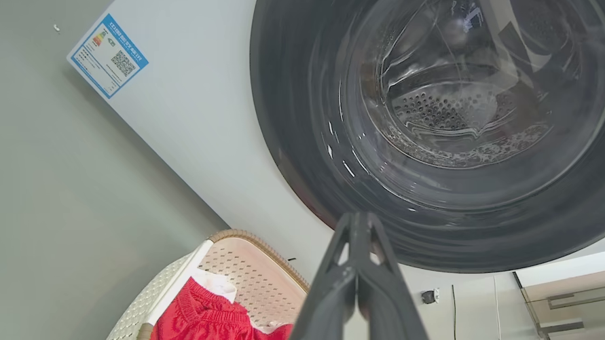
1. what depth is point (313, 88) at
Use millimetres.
Depth: 396mm.
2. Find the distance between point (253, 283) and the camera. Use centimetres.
50cm.
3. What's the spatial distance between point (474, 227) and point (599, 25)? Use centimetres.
The distance is about 26cm.
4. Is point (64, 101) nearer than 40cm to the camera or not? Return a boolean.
false
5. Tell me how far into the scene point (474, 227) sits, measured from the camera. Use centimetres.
I'd say 43cm.
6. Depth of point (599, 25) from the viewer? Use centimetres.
That's 28cm.
